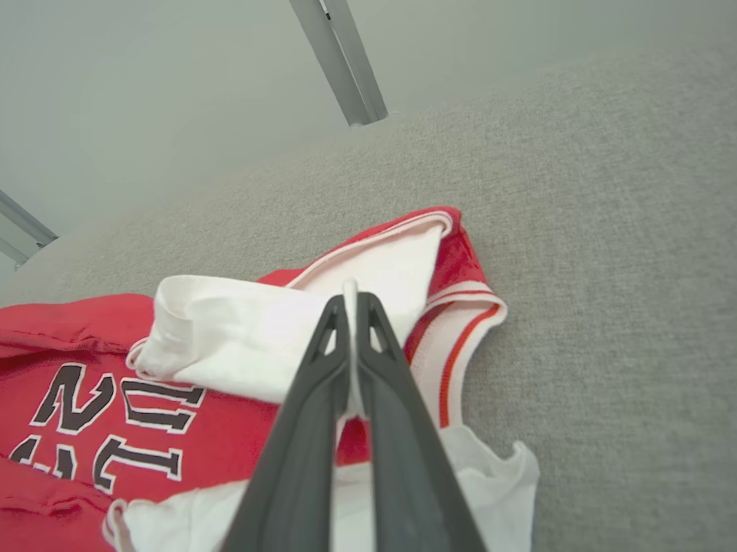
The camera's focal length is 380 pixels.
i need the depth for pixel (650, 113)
20.5 cm

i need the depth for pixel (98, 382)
21.3 cm

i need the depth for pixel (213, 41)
58.6 cm

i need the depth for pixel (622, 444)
11.6 cm

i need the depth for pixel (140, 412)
18.5 cm

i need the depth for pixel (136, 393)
19.5 cm

